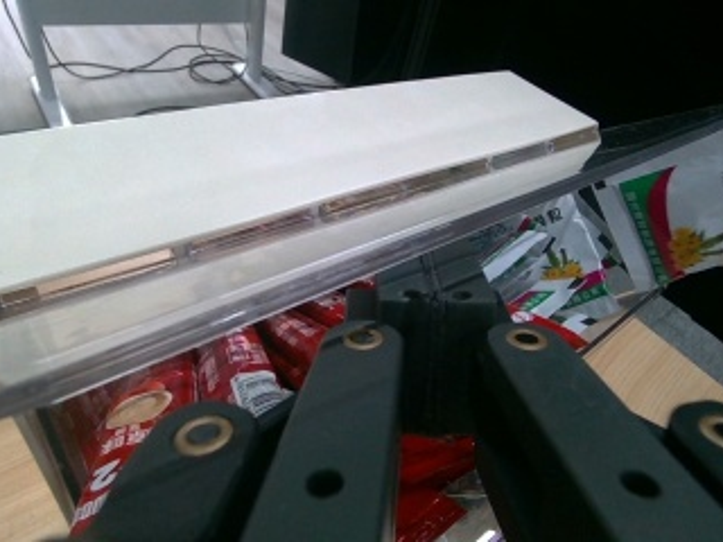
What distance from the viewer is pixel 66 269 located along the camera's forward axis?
12.0 centimetres

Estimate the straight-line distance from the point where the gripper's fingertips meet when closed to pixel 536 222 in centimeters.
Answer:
14.1

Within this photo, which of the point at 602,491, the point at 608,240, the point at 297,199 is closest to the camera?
the point at 602,491

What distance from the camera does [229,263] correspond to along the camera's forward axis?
0.468 ft

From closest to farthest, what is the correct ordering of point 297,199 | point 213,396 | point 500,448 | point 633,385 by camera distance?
point 500,448, point 213,396, point 297,199, point 633,385

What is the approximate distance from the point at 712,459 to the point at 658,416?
480 millimetres

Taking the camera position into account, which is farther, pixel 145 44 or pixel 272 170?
pixel 145 44

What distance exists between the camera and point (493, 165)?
214 mm

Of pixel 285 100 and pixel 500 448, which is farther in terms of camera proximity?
pixel 285 100

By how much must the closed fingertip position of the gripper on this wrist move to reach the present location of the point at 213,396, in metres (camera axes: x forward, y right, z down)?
(0.021, -0.054, 0.031)

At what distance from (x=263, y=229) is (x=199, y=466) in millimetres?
100

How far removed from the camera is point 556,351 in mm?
75

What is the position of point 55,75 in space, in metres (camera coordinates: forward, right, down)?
(1.858, -1.132, -0.724)

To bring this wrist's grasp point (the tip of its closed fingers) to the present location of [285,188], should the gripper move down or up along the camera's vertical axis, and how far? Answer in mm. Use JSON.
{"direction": "up", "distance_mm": 29}

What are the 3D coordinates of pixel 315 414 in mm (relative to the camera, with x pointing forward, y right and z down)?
(63, -6, 18)

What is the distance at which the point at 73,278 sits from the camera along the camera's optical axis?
122 mm

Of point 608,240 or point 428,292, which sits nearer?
point 428,292

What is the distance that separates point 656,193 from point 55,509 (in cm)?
37.7

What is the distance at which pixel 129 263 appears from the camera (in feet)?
0.424

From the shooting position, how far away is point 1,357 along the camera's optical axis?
10.1 cm

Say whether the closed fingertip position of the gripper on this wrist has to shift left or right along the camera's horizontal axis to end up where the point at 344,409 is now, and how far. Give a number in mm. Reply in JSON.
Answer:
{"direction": "left", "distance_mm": 17}

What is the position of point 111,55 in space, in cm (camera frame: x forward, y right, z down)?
(204.4, -102.0, -88.3)

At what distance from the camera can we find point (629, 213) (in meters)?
0.223

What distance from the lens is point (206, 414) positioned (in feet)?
0.221

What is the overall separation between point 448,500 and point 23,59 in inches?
91.67

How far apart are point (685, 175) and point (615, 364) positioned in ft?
1.099
